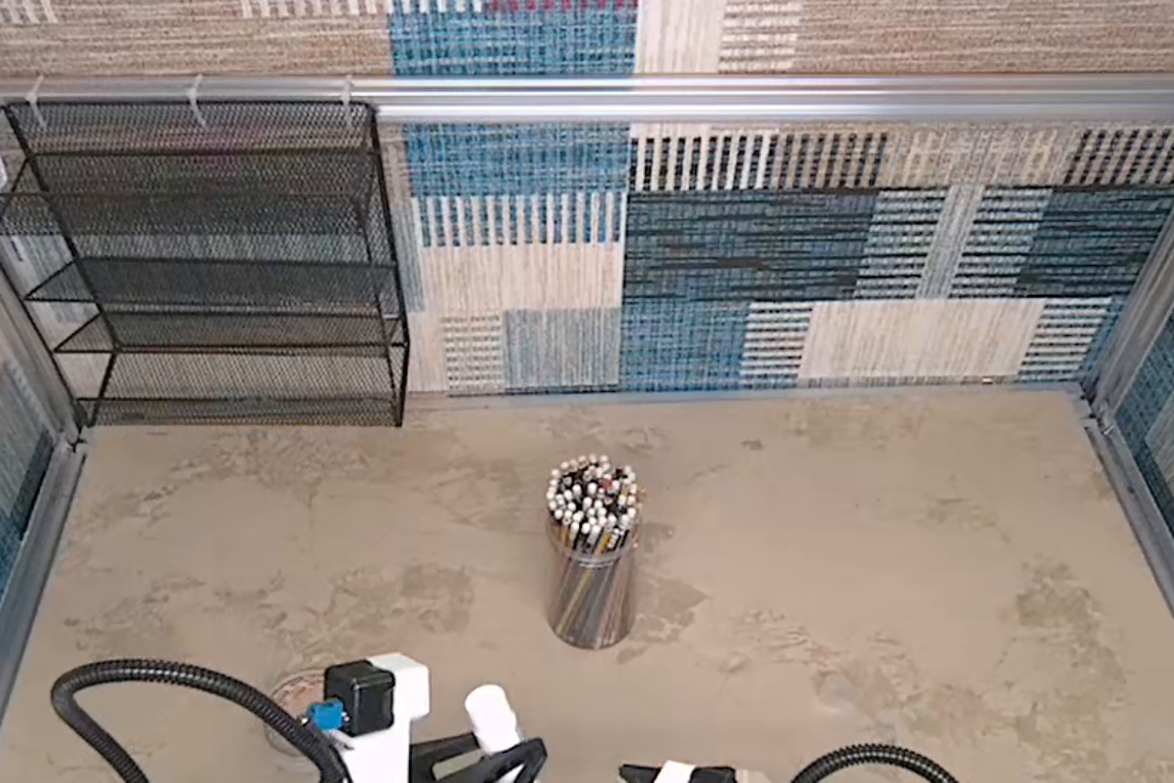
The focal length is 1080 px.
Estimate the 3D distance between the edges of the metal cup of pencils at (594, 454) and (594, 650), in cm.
20.0
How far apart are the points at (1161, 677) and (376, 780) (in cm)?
79.2
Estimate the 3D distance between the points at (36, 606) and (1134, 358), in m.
1.190
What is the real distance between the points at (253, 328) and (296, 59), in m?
0.328
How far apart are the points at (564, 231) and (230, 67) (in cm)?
34.6
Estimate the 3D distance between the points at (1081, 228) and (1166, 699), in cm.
47.1
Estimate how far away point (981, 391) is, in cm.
125.8
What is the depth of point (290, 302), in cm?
115.6
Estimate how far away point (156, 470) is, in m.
1.184
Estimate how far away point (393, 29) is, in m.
0.924
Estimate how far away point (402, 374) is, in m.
1.141
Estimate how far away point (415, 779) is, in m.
0.600
